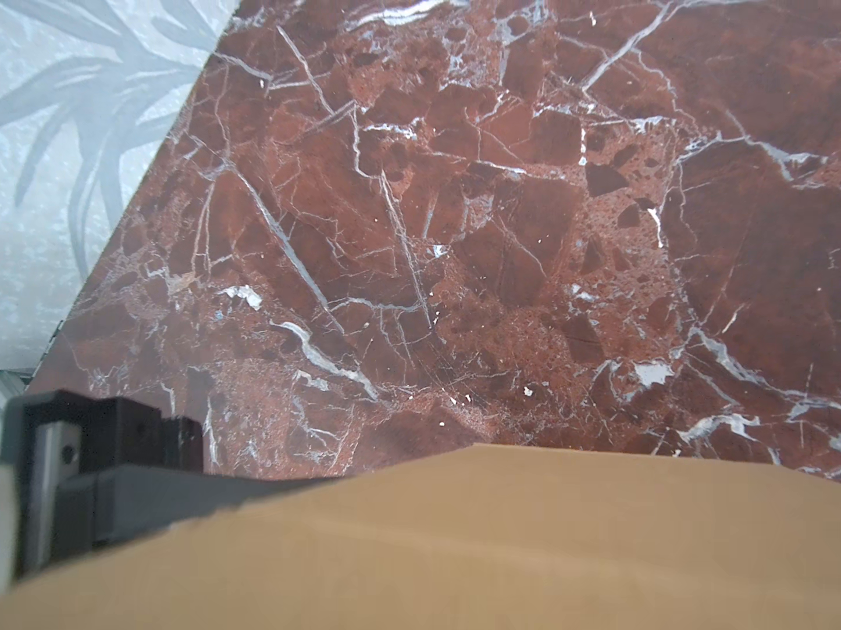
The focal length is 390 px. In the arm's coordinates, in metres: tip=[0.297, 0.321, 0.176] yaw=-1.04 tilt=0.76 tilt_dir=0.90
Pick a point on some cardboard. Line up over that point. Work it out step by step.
Cardboard: at (388, 608)
Spot straight below the gripper: (558, 500)
Gap right in the picture ≈ 0.002 m
Gap up in the picture ≈ 0.008 m, ignoring height (the point only appears below the landing spot because of the viewpoint)
Picture right, in the arm's axes = (cos(yaw), sin(yaw)) = (cos(-1.04), sin(-1.04)) = (0.506, -0.862)
Picture up, in the arm's axes = (-sin(yaw), cos(yaw)) = (0.862, 0.506)
Move = gap right × picture right + gap up × picture up = 0.002 × (0.506, -0.862) + 0.008 × (0.862, 0.506) = (0.008, 0.002) m
New position = tip + move = (0.297, 0.321) + (0.008, 0.002) = (0.305, 0.323) m
Distance to move = √(0.008² + 0.002²) = 0.008 m
Lined up before the move (within 0.02 m)? 0.008 < 0.02, so yes
